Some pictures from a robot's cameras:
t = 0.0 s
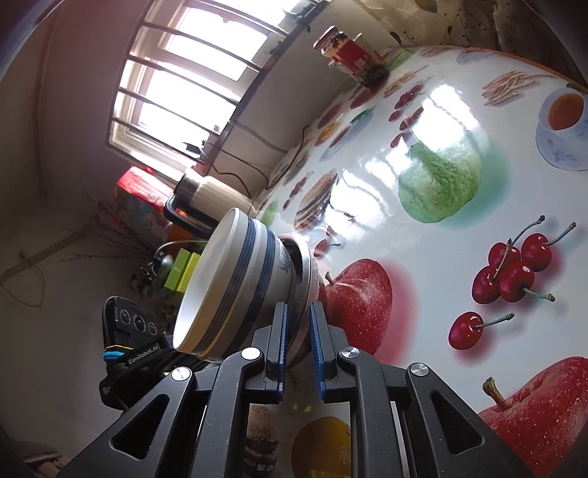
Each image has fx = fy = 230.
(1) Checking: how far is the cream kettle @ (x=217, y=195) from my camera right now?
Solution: 23.2 inches
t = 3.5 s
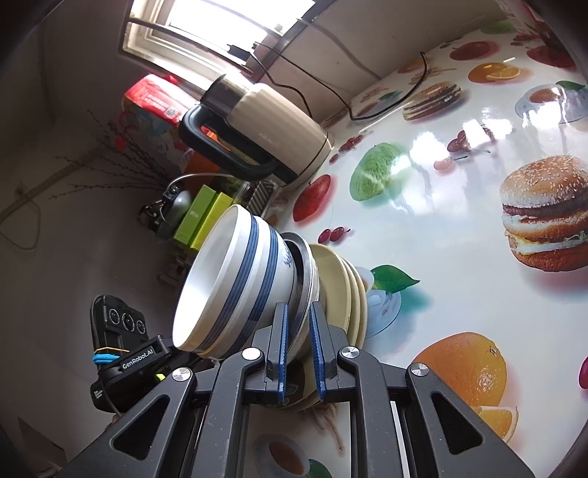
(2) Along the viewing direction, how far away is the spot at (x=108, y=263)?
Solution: 32.6 inches
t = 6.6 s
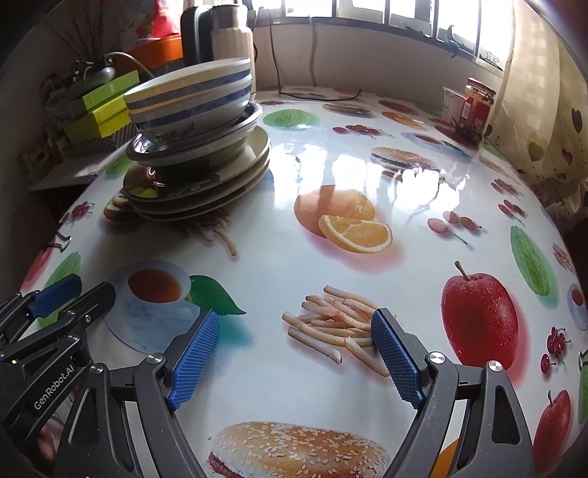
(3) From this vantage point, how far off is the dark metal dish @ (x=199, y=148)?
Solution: 5.3 inches
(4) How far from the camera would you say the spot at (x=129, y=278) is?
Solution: 5.5 inches
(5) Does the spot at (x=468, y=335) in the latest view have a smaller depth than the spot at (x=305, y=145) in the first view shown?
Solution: yes
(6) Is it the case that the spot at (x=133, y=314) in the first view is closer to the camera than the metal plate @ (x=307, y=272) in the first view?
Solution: no
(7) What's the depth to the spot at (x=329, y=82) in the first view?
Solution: 20.2 inches
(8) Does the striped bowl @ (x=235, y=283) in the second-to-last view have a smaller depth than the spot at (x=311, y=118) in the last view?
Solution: yes
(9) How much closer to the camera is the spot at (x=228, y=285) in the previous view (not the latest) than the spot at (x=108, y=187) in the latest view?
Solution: 4.6 inches
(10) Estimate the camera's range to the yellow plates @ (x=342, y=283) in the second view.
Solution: 6.0 inches
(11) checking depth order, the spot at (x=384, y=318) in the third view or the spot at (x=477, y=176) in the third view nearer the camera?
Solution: the spot at (x=384, y=318) in the third view
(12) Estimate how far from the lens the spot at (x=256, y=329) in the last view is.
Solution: 4.7 inches
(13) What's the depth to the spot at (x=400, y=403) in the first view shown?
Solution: 2.4 inches
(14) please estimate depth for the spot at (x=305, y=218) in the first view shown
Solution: 12.0 inches
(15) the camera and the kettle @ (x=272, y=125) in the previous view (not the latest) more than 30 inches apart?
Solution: no
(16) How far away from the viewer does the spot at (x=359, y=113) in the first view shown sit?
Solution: 12.5 inches
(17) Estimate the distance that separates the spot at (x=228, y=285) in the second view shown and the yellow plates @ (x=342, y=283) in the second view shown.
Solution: 3.1 inches
